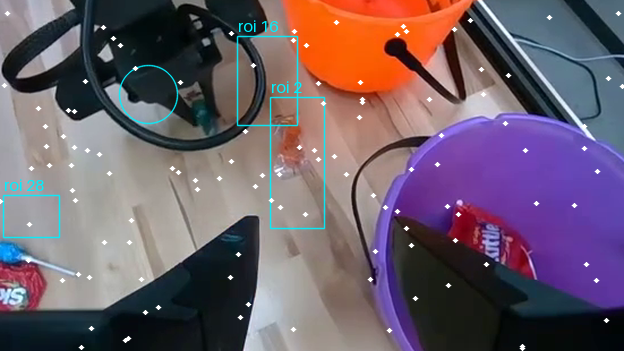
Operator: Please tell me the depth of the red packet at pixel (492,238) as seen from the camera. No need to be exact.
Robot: 306 mm.
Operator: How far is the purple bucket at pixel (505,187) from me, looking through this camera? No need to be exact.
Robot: 299 mm.
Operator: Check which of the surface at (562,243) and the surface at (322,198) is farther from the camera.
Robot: The surface at (322,198).
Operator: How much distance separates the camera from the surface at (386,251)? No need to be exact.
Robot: 210 mm.
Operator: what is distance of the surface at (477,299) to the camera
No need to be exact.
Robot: 68 mm.
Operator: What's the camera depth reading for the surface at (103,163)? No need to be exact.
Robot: 368 mm.
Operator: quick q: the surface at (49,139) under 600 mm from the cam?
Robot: Yes.
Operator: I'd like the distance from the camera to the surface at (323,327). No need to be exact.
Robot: 321 mm.
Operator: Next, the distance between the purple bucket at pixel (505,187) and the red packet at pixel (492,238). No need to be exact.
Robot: 43 mm.
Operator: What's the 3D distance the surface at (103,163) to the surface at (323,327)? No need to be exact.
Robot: 270 mm.
